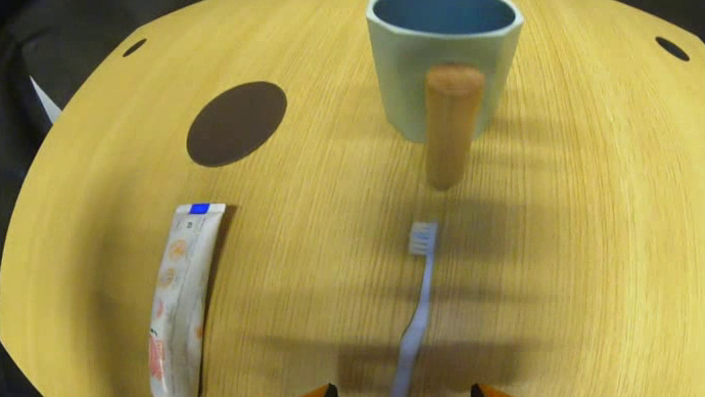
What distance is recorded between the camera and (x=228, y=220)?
0.21 metres

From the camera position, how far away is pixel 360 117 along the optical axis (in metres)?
0.23

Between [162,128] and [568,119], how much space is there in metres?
0.34

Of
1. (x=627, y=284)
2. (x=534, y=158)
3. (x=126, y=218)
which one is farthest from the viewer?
(x=126, y=218)

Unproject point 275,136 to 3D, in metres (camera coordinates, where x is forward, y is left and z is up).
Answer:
(0.233, 0.057, 0.052)

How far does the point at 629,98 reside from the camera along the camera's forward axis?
19.9 cm

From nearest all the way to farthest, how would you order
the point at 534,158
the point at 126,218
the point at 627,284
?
the point at 627,284
the point at 534,158
the point at 126,218

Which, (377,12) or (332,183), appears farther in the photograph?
(332,183)

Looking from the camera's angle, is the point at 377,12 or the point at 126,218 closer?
the point at 377,12

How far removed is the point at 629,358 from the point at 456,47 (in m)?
0.21

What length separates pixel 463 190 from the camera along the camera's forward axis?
0.19m

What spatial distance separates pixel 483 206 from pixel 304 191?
4.33 inches

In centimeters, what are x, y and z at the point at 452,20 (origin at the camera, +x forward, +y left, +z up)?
(17.1, -5.5, 13.0)

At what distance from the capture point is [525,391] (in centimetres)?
12.7

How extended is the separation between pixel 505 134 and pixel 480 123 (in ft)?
0.09

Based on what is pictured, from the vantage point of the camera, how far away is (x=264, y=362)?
0.16 m

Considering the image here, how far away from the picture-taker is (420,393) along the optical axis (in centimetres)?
14.0

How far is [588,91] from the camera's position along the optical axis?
0.21 metres

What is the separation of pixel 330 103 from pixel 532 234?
0.568 feet

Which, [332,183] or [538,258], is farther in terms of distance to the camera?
[332,183]

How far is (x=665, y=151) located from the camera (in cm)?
17.1

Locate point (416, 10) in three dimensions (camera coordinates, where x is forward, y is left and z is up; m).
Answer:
(0.167, -0.032, 0.132)

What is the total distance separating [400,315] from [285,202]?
106mm
